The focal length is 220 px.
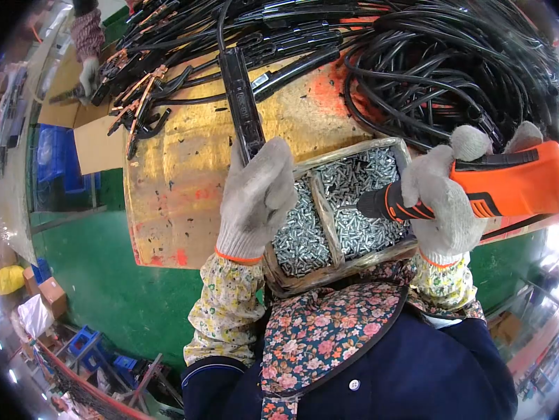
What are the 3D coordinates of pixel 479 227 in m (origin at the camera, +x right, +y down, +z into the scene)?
(0.155, 0.013, 0.114)

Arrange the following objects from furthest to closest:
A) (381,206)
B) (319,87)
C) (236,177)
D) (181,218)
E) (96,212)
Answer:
(96,212) > (181,218) > (319,87) > (236,177) > (381,206)

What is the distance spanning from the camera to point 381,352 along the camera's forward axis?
0.149 meters

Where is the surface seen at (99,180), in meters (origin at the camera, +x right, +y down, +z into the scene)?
(-1.275, -0.206, 1.111)

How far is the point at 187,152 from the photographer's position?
32.5 cm

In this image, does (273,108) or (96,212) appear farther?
(96,212)

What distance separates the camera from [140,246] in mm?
354

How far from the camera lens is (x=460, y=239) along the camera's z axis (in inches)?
4.49

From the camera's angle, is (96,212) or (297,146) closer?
(297,146)

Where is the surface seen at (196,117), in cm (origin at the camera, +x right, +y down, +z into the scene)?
(-13.9, -15.1, 31.4)

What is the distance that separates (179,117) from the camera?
31.5 cm

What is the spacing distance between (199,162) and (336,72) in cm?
26.7

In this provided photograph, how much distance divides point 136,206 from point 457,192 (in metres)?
0.453

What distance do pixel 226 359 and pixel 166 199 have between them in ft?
0.889

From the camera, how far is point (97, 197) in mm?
1124

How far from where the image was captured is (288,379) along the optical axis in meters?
0.148

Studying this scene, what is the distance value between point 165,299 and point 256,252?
1.329 meters

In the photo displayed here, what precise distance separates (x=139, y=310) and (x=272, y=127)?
5.174ft

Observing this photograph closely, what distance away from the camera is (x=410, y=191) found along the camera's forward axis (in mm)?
145

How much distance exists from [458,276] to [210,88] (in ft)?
1.461

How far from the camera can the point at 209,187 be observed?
334 millimetres

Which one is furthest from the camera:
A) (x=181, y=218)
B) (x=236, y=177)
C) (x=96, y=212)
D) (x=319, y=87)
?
(x=96, y=212)

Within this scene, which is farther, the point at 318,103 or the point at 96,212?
the point at 96,212
